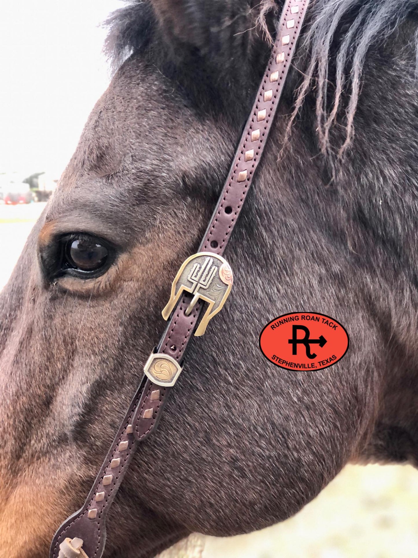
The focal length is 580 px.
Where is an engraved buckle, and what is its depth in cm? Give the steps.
Location: (202, 285)
Edges: (187, 315), (218, 256)
Span in pixels = √((218 − 187)² + (315 − 256)²) = 67 px
True span ≈ 4.7 cm
Depth = focal length × true span ÷ span in pixels = 580 × 4.7 ÷ 67 = 40.7 cm
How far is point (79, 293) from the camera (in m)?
0.426
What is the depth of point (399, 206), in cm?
41.0
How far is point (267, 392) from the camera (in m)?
0.418
